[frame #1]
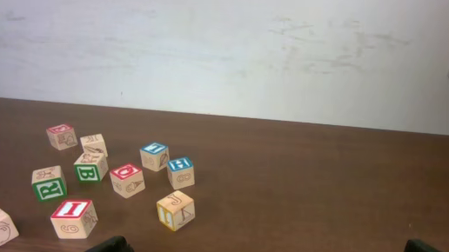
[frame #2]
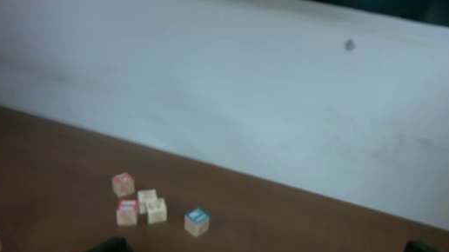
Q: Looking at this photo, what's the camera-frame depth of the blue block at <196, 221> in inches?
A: 18.9 inches.
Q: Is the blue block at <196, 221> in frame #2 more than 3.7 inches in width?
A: Nope.
